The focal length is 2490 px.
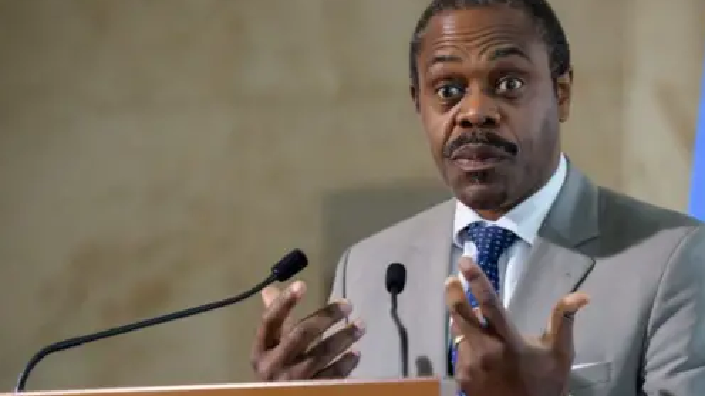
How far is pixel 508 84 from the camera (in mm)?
4687

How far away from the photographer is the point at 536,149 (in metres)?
4.72

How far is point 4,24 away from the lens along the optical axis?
7.21m

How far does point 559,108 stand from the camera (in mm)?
4891

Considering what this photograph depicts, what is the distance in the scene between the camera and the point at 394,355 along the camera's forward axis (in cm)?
473

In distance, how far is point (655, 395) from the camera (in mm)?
4183

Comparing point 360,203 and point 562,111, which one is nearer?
point 562,111

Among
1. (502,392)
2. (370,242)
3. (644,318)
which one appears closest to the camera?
(502,392)

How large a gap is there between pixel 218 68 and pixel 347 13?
1.30 ft

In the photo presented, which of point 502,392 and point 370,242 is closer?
point 502,392

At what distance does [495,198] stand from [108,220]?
7.87ft

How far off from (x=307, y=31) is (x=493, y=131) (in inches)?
90.9

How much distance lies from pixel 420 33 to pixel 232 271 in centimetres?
194

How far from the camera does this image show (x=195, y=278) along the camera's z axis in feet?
22.3

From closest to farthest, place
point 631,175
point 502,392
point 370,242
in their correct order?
point 502,392
point 370,242
point 631,175

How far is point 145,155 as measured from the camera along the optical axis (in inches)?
273

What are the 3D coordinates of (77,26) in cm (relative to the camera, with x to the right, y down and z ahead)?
(-79, -49, 712)

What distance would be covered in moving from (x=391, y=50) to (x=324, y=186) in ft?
1.35

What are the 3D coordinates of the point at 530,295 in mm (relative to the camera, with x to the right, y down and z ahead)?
(322, 177, 4498)

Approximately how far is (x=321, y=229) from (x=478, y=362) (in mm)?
3136

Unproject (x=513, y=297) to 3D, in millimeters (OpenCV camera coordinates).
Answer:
(292, 180, 4513)

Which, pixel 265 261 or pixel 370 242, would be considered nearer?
pixel 370 242

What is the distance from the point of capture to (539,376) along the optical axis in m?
3.56
